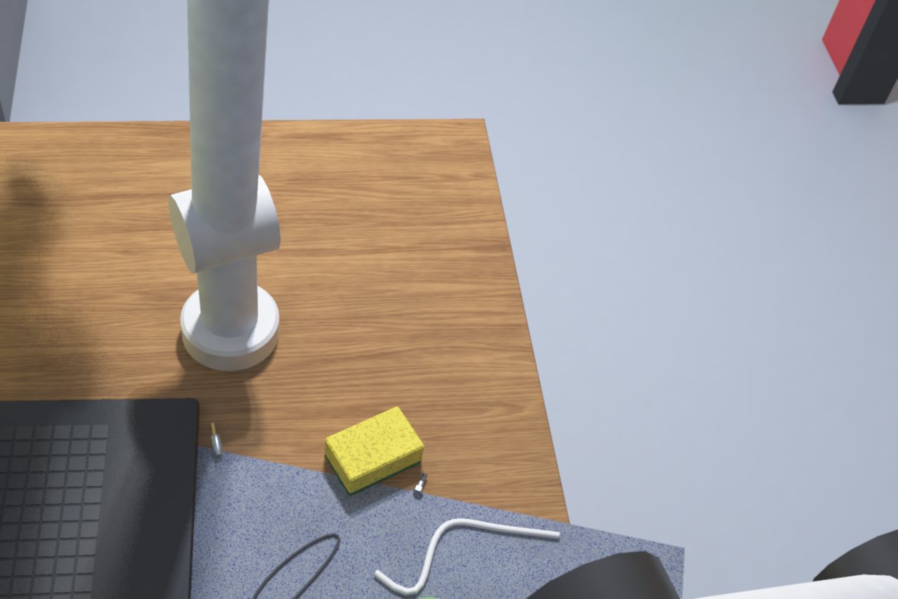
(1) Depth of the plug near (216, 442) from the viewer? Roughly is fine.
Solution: 124 cm
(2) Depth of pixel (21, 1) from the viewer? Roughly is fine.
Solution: 251 cm
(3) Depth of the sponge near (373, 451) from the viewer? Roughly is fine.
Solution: 122 cm
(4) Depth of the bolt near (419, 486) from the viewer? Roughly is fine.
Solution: 123 cm
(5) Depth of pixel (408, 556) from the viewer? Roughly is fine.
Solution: 119 cm
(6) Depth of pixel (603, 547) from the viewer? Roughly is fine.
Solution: 122 cm
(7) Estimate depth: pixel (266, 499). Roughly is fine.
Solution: 121 cm
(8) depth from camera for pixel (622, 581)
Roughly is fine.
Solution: 64 cm
